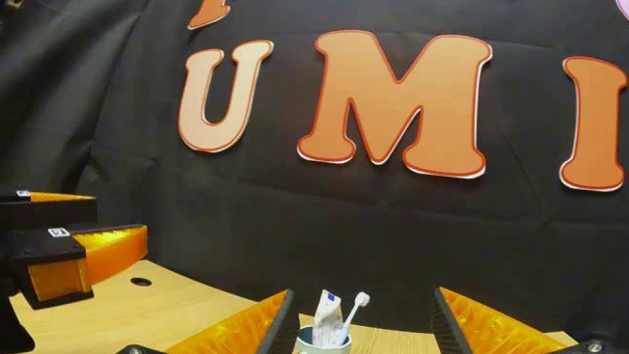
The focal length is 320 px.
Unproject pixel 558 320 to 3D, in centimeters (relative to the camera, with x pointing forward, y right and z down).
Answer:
(42.8, 49.3, 36.4)

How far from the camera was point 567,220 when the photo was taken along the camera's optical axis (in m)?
0.43

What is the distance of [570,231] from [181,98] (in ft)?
3.25

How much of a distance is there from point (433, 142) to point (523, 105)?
197mm

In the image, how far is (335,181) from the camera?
60.4cm

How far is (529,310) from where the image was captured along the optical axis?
45.8cm

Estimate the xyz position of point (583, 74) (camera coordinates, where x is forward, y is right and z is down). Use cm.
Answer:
(40.4, 52.7, -22.9)

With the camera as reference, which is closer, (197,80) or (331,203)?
(331,203)

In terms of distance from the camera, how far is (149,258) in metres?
0.82

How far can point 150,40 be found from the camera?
2.626ft

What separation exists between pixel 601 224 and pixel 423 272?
387 millimetres

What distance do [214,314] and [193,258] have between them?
0.713 feet

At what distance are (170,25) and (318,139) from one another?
2.383ft

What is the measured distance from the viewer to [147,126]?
81.8 cm

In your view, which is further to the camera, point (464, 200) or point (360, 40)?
point (360, 40)

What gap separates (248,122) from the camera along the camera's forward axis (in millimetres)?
681

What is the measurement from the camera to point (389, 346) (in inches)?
19.59

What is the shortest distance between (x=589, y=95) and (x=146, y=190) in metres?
1.14

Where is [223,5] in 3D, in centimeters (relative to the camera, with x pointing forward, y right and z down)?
(75.1, -29.2, -56.2)

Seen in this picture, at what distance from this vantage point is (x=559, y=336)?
1.350 ft

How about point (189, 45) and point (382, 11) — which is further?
point (189, 45)
